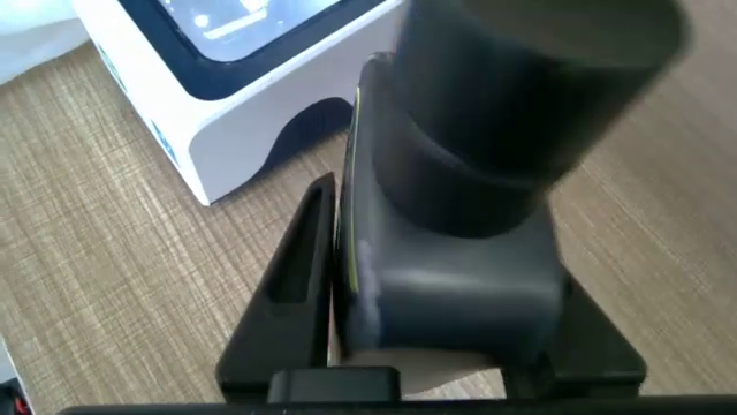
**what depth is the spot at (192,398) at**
5.5 inches

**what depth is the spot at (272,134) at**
6.1 inches

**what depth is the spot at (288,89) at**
5.5 inches

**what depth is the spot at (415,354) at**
2.7 inches

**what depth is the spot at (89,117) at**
6.8 inches

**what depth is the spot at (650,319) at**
7.4 inches

